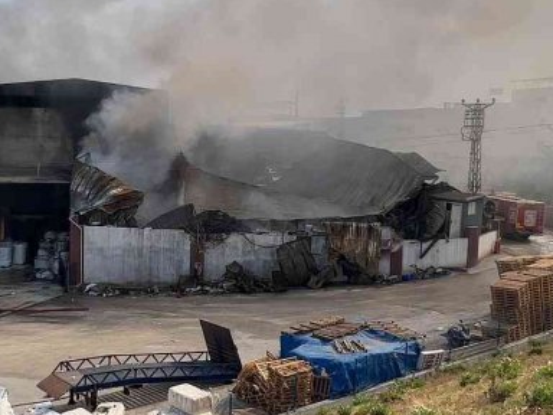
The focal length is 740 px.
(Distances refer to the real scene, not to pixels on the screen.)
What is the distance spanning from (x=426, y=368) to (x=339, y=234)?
971 cm

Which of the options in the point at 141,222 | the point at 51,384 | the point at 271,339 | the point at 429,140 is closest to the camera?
the point at 51,384

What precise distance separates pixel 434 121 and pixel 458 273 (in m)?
34.2

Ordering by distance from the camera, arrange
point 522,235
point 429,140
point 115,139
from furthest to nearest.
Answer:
point 429,140
point 522,235
point 115,139

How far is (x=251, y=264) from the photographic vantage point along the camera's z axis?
2351 centimetres

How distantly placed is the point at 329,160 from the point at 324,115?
26.1 meters

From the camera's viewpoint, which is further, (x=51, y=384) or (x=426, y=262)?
(x=426, y=262)

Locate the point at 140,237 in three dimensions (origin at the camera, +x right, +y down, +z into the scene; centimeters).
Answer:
(-422, 92, 2267)

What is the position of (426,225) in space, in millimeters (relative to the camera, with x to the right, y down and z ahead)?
(5132, 610, 26995)

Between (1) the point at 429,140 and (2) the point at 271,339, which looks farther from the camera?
(1) the point at 429,140

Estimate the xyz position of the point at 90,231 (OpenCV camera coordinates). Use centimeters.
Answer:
(-579, 75, 2251)

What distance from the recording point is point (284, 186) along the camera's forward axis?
3502cm

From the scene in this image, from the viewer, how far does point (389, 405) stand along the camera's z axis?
36.3ft

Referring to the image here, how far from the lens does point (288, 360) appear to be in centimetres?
1318

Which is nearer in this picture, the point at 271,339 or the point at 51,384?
the point at 51,384

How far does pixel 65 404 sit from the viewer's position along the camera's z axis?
42.0ft

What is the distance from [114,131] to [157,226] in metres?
7.45

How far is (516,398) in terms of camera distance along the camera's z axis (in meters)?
9.94

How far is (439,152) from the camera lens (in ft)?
192

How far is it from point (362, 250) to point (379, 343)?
1001 centimetres

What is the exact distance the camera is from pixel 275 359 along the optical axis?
13374 mm

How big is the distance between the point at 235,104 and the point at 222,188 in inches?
261

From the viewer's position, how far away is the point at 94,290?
22.4m
